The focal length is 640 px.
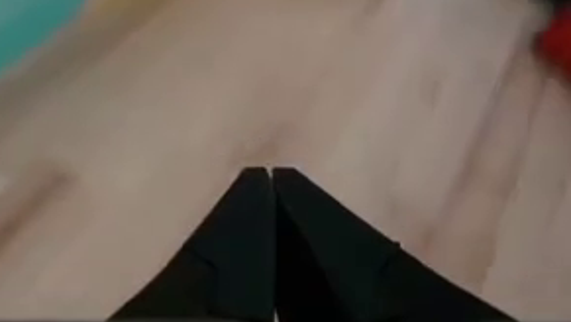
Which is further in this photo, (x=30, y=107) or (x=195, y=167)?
(x=195, y=167)

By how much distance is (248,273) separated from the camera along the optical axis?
70mm

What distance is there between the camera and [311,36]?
492mm

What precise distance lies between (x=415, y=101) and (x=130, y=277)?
0.927 ft

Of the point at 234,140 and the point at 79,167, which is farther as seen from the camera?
the point at 234,140

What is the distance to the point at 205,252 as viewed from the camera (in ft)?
0.245

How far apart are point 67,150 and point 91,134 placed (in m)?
0.018

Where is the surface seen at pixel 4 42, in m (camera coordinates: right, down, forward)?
(-0.166, -0.069, 0.355)

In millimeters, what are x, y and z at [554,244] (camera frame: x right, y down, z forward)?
(209, 64, 531)

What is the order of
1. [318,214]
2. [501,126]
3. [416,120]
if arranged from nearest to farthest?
[318,214] → [416,120] → [501,126]

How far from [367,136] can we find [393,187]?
41mm

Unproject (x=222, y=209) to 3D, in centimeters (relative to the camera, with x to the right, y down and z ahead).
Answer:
(-0.9, 0.6, 8.7)

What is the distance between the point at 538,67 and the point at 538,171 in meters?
0.130

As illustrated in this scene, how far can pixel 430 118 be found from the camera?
0.522 metres

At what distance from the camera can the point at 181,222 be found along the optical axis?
1.211ft

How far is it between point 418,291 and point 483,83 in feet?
1.783

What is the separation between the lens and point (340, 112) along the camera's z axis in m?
0.473

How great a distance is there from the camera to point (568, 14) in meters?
0.643

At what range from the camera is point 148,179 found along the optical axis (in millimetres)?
370

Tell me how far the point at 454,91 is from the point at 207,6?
0.753 ft

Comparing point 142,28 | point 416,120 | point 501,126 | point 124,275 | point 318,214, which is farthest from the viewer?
point 501,126

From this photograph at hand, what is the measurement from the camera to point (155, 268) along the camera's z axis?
0.350 meters
